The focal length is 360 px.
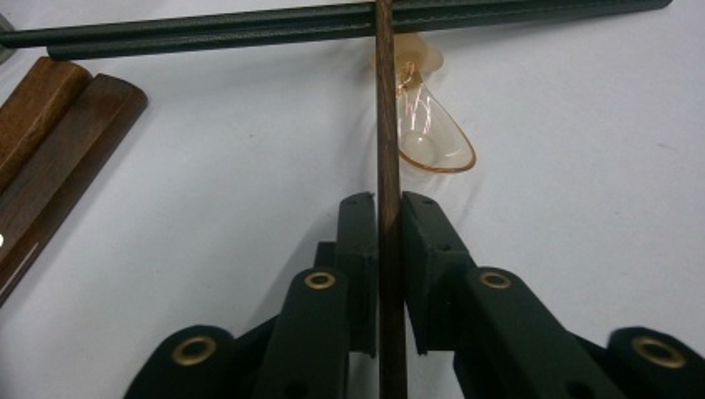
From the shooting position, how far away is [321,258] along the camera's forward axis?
0.08 m

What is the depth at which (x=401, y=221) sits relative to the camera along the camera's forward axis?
90 mm

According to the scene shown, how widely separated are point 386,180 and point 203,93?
8.3cm

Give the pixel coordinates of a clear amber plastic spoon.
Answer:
(433,138)

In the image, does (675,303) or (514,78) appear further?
(514,78)

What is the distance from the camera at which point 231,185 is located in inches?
4.70

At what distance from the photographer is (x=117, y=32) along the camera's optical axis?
95 mm

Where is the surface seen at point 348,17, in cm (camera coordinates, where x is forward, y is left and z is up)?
(10.6, 0.1, 5.4)

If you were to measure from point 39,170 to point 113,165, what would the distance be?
0.063 ft

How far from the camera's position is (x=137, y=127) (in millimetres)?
126

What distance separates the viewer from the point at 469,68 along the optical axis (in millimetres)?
143

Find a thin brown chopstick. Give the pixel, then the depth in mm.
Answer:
[386, 117], 96 mm

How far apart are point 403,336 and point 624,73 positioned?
0.14 metres

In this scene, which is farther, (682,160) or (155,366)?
(682,160)

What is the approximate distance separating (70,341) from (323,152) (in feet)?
0.30

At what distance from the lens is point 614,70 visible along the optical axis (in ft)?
0.48

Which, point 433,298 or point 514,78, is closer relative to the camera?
point 433,298

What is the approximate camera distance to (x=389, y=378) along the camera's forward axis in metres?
0.08

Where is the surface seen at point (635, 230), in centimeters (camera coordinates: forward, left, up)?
(11.9, -9.4, -1.0)
